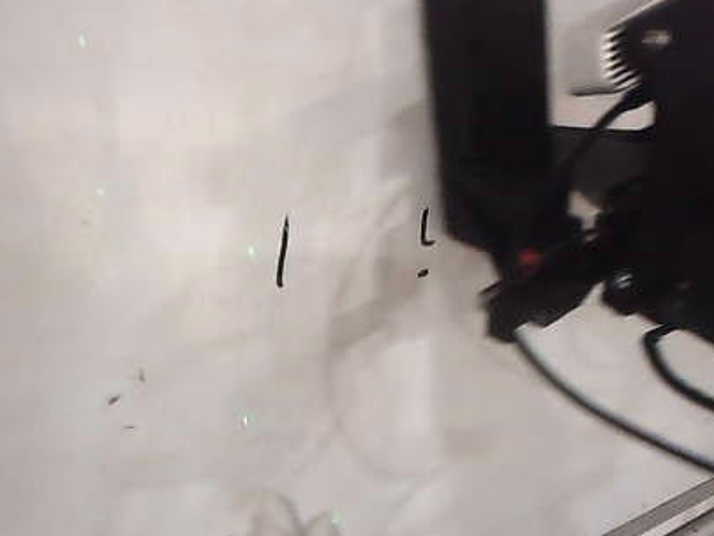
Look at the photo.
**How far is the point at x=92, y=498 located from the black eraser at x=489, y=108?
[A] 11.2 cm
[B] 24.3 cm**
B

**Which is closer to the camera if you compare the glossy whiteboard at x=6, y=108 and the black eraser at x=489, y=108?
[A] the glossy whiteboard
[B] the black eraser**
A

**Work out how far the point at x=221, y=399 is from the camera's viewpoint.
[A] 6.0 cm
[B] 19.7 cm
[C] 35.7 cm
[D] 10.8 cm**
C

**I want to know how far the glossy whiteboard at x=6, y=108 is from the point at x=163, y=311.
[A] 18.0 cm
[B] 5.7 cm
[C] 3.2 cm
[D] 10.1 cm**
D

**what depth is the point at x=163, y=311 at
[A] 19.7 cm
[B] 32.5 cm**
B

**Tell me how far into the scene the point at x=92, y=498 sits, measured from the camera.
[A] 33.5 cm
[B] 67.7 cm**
A

